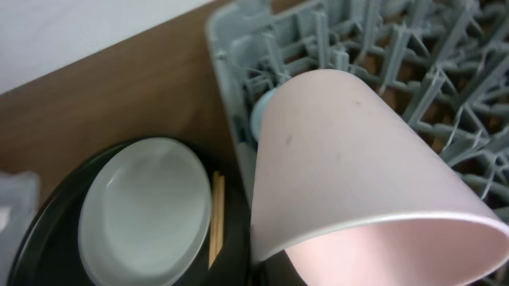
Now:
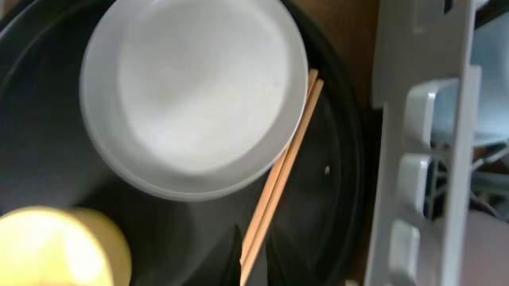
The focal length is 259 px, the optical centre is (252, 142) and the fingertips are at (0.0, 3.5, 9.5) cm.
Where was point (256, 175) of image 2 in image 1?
[196, 253]
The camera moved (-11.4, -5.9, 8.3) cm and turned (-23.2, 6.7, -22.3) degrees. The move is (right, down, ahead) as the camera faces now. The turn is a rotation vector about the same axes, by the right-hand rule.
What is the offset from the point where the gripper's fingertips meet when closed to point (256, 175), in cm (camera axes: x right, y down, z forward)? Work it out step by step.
Match in image 1: (196, 253)
Lens distortion: small
Without the rotation = (196, 253) rotated by (23.2, -6.7, 22.3) degrees = (151, 113)
Parallax in x = 151 − 256 = -105 px
Pixels from centre = 151 − 252 = -101 px
Depth = (focal length × move right − pixels from centre × move ahead) ÷ parallax = (259 × (-11.4) − (-101) × 8.3) ÷ (-105) = (-2952.6 − (-838.3)) ÷ (-105) = -2114.3 ÷ (-105) = 20.1 cm
Right of the camera = (x − centre x) × depth ÷ focal length = (256 − 252) × 20.1 ÷ 259 = 0.3 cm
Down from the camera = (y − centre y) × depth ÷ focal length = (175 − 142) × 20.1 ÷ 259 = 2.6 cm
Offset = (right, down, depth) − fingertips = (0.3, 2.6, 20.1) − (0.0, 3.5, 9.5) = (0.3, -0.9, 10.6) cm
Would the fingertips close on that exact spot? no
